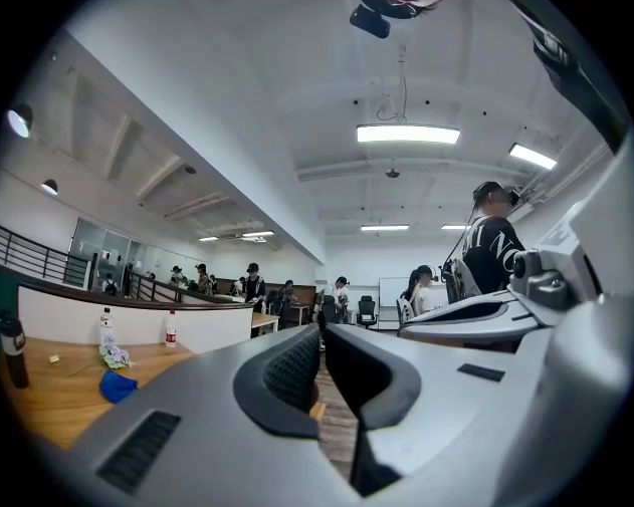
closer: the spot at (373, 266) or the spot at (447, 202) = the spot at (447, 202)
lens-to-spot at (214, 202) distance = 3.39 meters
distance from the spot at (447, 176) to the spot at (261, 246) = 5.74 meters
true distance the spot at (381, 159) to the spot at (373, 266) = 3.22 meters
depth to the spot at (380, 364) = 0.05 meters
measured depth of the spot at (447, 176) = 2.21 meters
camera depth of the spot at (381, 159) = 2.27 meters
